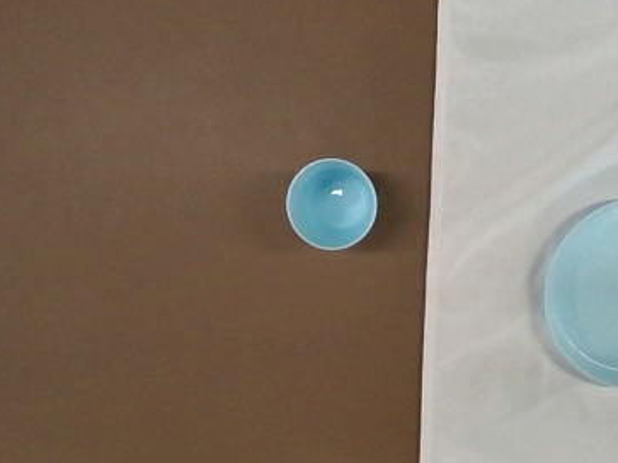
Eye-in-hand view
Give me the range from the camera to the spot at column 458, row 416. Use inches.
About 25 in.
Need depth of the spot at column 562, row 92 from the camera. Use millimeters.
About 602 mm.
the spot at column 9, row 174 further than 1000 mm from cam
No.
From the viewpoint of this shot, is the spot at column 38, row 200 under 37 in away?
Yes.
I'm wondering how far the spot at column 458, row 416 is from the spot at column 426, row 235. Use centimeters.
About 18 cm.
